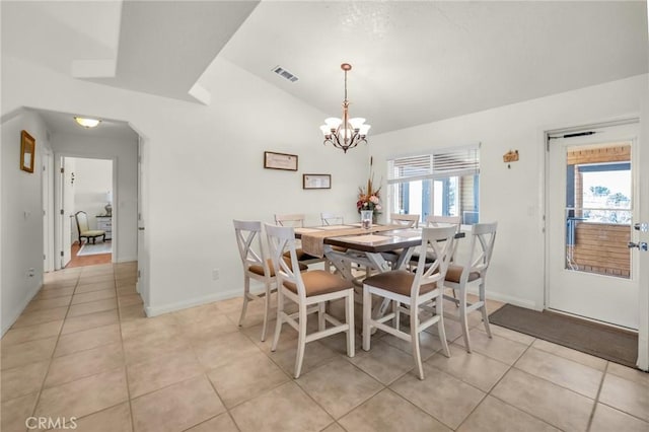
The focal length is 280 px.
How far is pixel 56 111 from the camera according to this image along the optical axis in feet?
7.98

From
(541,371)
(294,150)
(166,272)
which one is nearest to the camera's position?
(541,371)

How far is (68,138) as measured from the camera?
4840 millimetres

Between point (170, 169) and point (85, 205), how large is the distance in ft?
23.6

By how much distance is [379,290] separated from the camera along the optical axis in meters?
2.13

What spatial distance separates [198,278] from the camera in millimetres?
3250

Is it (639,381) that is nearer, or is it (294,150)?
(639,381)

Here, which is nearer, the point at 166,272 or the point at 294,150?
the point at 166,272

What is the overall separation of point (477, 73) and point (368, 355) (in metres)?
2.91

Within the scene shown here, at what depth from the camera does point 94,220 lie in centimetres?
810

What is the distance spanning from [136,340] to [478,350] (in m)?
2.86

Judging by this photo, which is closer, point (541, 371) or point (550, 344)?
point (541, 371)

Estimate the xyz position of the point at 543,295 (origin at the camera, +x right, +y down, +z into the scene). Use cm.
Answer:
(238, 87, 304)

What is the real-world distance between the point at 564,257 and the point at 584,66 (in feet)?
6.12

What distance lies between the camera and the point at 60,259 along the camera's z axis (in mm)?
4785

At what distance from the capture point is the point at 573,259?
9.67 ft

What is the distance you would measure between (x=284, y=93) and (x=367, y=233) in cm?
244

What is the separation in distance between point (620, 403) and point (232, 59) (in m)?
4.47

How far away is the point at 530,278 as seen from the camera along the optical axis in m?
3.12

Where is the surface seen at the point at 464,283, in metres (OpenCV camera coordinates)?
(1.11, 0.53, 2.20)

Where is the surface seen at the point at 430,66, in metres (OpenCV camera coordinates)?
(1.10, -1.55, 2.89)

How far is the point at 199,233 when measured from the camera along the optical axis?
3.23 meters

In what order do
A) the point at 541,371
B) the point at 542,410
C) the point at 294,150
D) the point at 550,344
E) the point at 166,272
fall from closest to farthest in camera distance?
the point at 542,410
the point at 541,371
the point at 550,344
the point at 166,272
the point at 294,150
